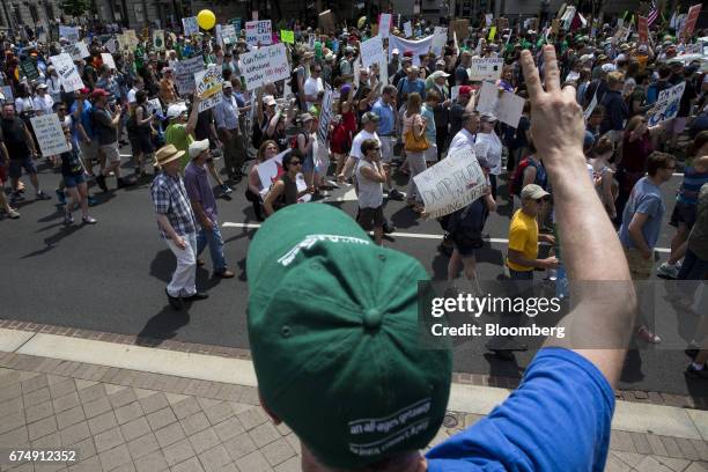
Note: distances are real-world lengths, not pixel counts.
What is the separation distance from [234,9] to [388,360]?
183 feet

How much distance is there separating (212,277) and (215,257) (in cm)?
31

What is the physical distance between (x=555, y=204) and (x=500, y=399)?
367 centimetres

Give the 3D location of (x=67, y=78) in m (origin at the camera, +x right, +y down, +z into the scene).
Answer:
(-6.90, -3.81, 11.83)

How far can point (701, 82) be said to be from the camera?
12.1 meters

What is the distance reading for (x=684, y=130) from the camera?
1244 cm

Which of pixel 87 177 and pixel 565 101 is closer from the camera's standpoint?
pixel 565 101

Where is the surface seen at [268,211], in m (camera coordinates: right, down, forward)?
(-1.12, -0.33, 6.46)

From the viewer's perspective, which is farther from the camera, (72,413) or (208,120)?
(208,120)

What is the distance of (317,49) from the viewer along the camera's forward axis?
1905 centimetres

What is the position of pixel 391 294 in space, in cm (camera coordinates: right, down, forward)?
(6, 10, 81)

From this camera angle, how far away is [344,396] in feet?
2.44

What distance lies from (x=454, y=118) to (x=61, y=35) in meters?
20.6

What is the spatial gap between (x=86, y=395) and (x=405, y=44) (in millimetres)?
13718

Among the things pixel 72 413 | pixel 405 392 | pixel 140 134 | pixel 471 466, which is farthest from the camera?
pixel 140 134

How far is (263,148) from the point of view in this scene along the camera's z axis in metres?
7.45

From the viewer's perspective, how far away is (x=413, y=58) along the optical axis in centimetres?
1459

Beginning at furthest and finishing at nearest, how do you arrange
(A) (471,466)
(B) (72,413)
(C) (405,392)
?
(B) (72,413) → (A) (471,466) → (C) (405,392)

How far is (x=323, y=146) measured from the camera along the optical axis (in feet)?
30.1

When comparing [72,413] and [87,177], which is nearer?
[72,413]

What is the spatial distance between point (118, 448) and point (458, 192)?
4.01m

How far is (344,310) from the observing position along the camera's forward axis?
2.51 ft

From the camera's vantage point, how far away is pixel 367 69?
1192 centimetres
